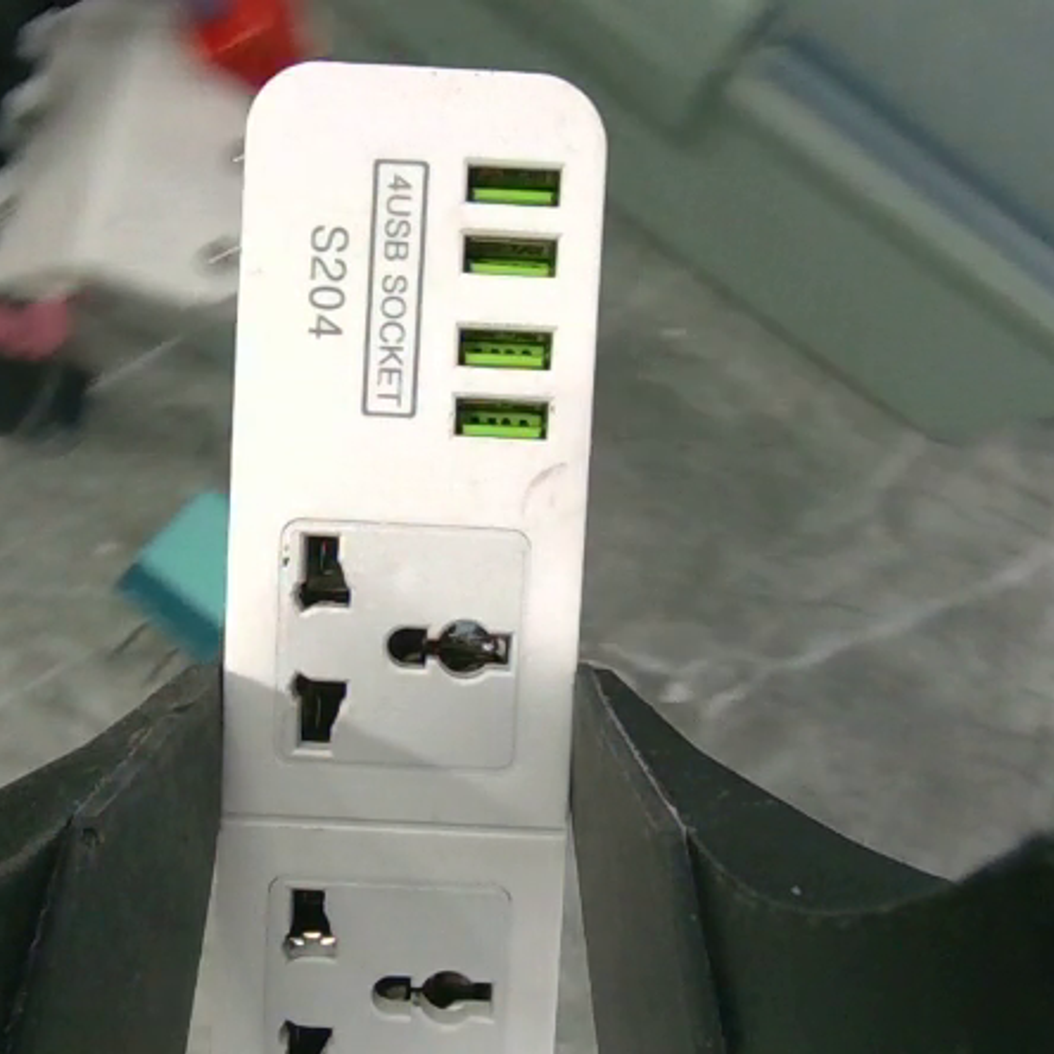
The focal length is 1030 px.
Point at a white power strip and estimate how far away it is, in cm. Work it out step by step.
Location: (423, 172)
Edges: (229, 597), (578, 614)
Apparent size = √((578 - 229)² + (614 - 597)²) = 349 px
Physical size ≈ 4.9 cm
Depth = focal length · physical size / apparent size = 1030 · 4.9 / 349 = 14.5 cm
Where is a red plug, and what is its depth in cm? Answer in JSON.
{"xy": [255, 53], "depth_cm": 18.6}
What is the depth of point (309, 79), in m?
0.14
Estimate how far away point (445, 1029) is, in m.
0.15
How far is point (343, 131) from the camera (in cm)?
13.7
